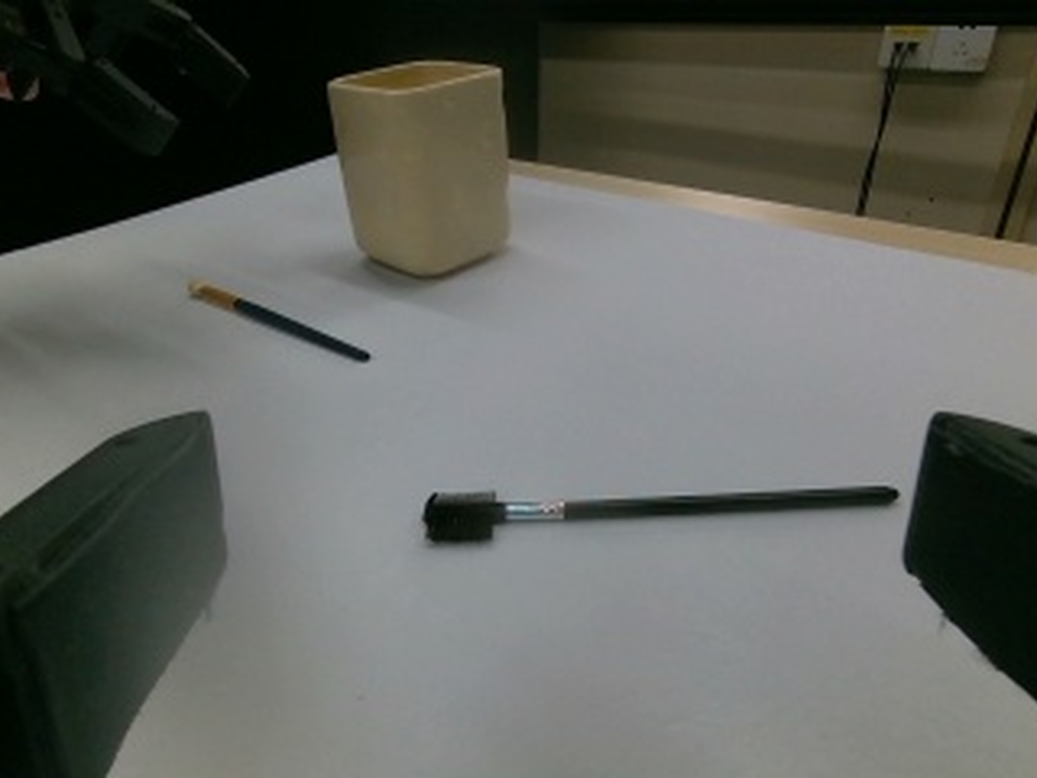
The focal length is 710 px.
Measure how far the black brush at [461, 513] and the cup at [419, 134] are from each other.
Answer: 0.226 m
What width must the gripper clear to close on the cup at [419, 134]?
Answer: 0.096 m
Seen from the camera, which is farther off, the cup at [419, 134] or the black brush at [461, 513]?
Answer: the cup
